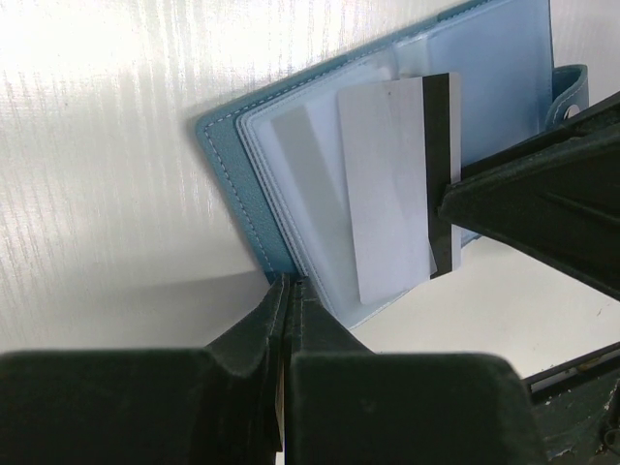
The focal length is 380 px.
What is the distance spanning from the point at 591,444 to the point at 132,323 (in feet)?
1.324

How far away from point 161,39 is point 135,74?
0.013 m

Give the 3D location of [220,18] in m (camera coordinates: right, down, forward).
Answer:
(-0.029, -0.068, 0.116)

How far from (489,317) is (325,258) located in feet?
0.421

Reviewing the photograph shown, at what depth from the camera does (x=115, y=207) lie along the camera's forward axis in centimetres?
12.0

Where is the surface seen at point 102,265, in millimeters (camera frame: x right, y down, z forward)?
(-69, 9, 124)

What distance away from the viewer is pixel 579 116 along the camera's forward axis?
137 mm

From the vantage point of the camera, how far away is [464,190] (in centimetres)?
14.6

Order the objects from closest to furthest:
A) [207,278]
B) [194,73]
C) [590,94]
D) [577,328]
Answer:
1. [194,73]
2. [207,278]
3. [590,94]
4. [577,328]

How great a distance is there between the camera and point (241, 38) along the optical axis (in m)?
0.121

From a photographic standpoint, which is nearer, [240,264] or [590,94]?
[240,264]

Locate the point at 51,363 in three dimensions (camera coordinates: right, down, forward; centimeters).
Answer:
(-2.3, 1.1, 3.3)

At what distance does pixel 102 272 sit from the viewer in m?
0.125

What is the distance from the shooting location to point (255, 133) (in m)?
0.123

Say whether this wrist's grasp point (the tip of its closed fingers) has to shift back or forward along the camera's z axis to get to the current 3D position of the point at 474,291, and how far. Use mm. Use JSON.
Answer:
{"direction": "forward", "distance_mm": 57}

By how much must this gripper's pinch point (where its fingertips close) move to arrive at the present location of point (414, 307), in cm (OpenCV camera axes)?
(5.8, 1.7, 4.2)

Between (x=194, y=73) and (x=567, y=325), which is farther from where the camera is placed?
(x=567, y=325)

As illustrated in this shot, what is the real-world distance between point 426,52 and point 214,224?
10.1 cm

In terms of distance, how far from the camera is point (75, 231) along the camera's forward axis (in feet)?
0.386

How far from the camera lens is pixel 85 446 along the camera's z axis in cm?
2.9

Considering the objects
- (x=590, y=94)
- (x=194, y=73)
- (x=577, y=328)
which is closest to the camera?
(x=194, y=73)

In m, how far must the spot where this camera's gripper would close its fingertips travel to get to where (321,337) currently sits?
0.065

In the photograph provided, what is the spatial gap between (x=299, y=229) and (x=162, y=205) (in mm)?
48

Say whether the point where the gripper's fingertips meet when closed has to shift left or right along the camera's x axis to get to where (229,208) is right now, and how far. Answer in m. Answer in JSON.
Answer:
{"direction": "left", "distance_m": 0.024}

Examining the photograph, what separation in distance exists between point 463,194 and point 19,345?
0.164 meters

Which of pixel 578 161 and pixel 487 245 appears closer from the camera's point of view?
pixel 578 161

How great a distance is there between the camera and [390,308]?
18.4 centimetres
